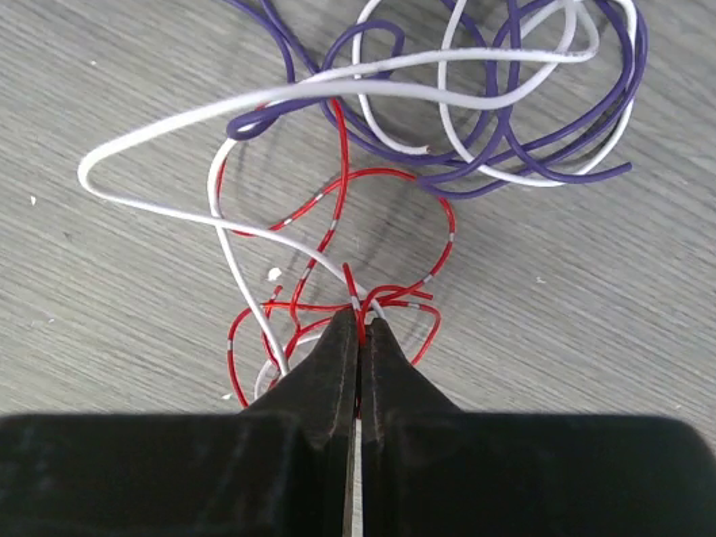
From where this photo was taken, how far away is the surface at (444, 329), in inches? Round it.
approximately 7 inches

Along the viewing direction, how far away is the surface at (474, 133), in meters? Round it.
approximately 0.14 meters

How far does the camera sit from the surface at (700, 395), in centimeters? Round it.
approximately 17 centimeters

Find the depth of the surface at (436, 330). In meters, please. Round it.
approximately 0.17 meters

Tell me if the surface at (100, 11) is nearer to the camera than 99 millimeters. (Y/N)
N

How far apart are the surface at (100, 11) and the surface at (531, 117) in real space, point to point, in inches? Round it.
approximately 4 inches

